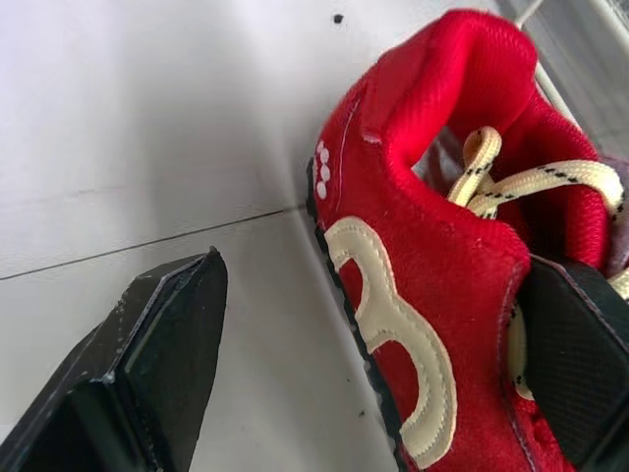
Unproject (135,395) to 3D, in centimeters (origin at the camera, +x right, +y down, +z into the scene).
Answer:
(-2.7, 2.4, 5.6)

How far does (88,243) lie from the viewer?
0.361 ft

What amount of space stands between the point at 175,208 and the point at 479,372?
0.311 ft

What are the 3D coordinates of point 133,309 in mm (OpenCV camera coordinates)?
(-32, 13, 66)

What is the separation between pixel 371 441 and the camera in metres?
0.110

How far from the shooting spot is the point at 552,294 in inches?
2.78

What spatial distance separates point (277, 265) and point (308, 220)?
0.064ft

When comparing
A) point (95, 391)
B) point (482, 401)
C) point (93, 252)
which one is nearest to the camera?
point (95, 391)

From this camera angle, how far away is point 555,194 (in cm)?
8.7

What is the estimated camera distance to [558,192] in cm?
8.6

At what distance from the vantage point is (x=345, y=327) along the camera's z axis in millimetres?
120

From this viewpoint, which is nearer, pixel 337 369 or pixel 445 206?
pixel 445 206

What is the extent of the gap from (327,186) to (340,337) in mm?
46

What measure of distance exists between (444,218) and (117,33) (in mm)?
135

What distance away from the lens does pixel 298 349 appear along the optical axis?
0.371ft

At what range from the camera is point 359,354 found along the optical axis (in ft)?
0.389

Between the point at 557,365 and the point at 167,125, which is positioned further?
the point at 167,125

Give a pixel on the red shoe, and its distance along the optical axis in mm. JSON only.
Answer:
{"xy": [432, 295], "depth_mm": 81}
